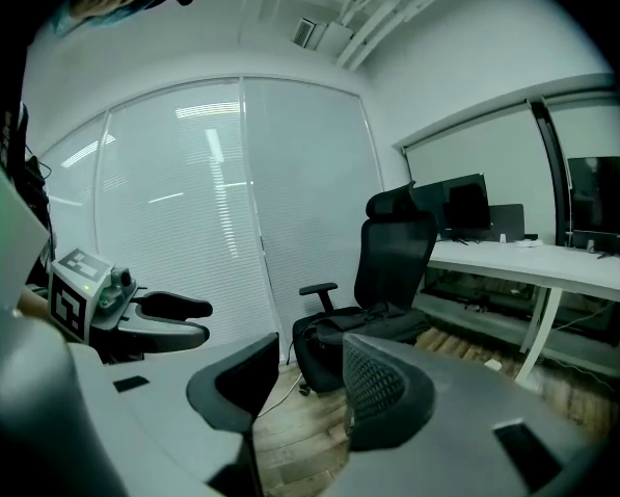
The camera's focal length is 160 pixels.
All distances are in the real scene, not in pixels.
how far the point at <405, 322> from the point at <318, 242>
Answer:
935mm
What depth would a depth sensor at the camera report for the point at <371, 324>?
Answer:
351mm
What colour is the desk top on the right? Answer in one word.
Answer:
White
does the camera sit more than 500mm from the point at <382, 279>
Answer:
Yes
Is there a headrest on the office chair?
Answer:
Yes, the chair has a headrest at the top.
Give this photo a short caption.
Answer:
Gripper view of an office
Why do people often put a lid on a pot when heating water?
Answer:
A lid keeps heat in, so the water boils faster.
